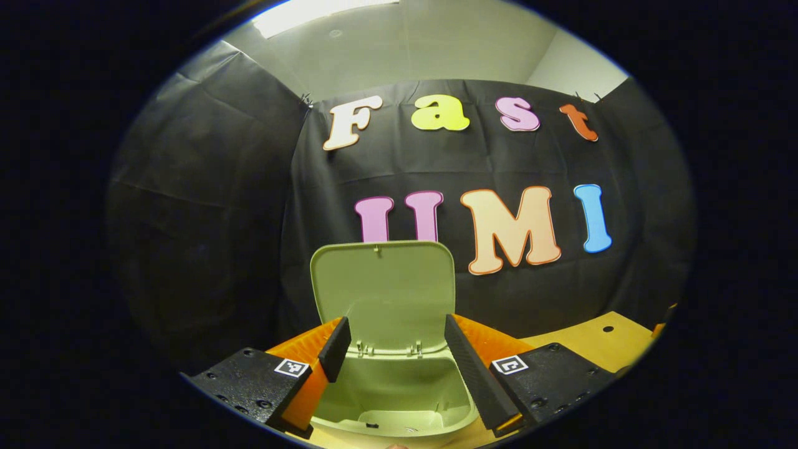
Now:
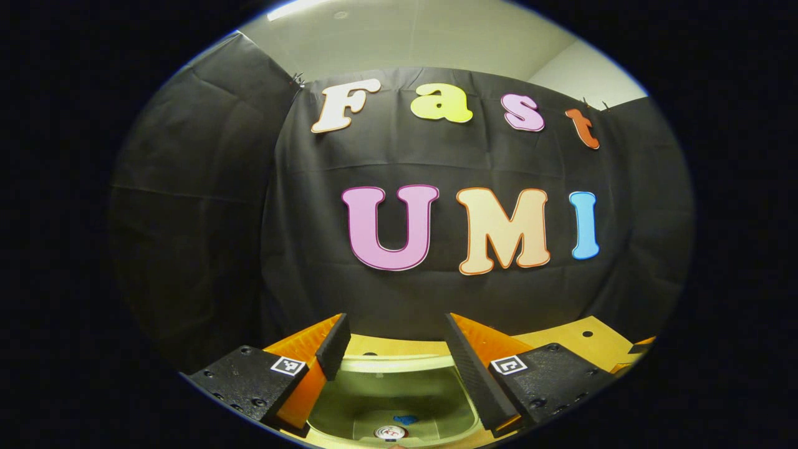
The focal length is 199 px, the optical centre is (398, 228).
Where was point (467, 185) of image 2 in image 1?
[470, 188]
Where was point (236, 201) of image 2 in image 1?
[256, 212]
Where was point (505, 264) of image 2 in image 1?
[514, 262]
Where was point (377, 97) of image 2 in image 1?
[380, 113]
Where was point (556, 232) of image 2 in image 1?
[564, 227]
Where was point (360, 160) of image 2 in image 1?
[370, 173]
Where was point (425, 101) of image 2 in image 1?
[424, 113]
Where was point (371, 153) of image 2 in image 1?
[378, 165]
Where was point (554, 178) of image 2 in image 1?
[556, 174]
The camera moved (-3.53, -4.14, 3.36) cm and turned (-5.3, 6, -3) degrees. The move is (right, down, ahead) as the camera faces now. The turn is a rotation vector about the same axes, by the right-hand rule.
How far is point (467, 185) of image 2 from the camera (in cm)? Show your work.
In image 1: (470, 188)
Lens distortion: too large to triangulate
Depth ≈ 57.4 cm
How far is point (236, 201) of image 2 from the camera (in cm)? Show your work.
In image 1: (256, 212)
Lens distortion: too large to triangulate
Depth ≈ 46.7 cm
